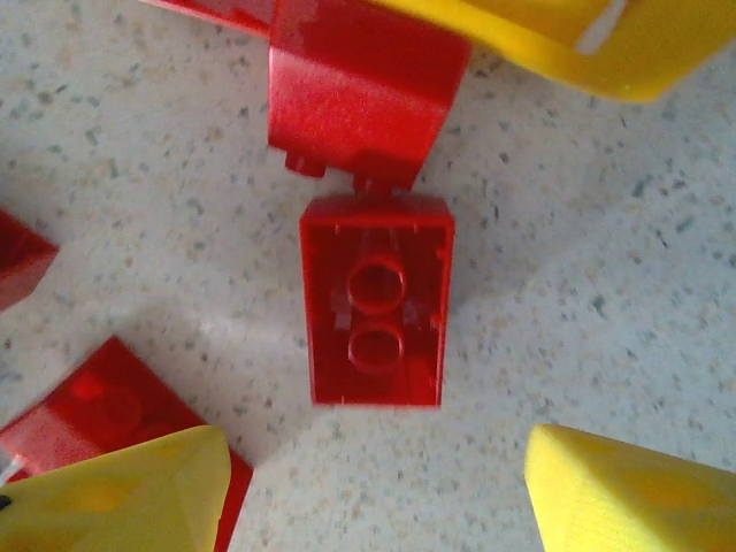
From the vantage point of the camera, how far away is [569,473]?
7.4 cm

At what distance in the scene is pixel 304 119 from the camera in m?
0.084

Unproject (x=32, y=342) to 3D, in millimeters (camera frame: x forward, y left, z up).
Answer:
(134, 101, -18)

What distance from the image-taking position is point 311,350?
4.19 inches

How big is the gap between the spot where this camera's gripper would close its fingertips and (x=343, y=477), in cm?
6.7

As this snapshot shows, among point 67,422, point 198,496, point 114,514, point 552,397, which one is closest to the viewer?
point 114,514

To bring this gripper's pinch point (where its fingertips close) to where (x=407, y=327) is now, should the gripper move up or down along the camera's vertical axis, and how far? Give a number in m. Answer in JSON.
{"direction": "up", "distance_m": 0.024}

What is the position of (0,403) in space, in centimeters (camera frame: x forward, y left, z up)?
(14.3, 11.9, -3.9)

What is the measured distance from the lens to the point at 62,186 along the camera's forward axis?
11.5 centimetres

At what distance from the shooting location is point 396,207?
98 mm

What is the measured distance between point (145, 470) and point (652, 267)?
0.125 m

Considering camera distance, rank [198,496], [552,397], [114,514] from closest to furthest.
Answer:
[114,514], [198,496], [552,397]

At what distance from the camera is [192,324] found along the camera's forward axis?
0.425 ft

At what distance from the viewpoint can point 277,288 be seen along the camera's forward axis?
0.407 feet

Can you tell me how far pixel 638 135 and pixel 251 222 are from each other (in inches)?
3.81

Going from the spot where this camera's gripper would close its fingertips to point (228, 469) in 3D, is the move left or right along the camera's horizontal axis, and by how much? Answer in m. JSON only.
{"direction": "left", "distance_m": 0.031}

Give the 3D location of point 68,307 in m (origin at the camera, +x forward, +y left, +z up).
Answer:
(0.129, 0.087, -0.008)

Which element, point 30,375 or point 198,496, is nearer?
point 198,496

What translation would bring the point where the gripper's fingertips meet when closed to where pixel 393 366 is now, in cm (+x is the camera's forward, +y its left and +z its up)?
(1.4, -0.4, 1.4)

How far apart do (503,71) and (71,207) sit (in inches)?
4.44

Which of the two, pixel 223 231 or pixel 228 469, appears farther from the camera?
pixel 223 231

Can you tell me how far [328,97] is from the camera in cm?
7.9

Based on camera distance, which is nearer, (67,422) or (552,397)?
(67,422)

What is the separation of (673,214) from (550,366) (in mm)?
52

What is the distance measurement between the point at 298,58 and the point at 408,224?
37mm

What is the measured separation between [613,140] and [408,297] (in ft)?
0.201

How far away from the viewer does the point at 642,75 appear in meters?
0.071
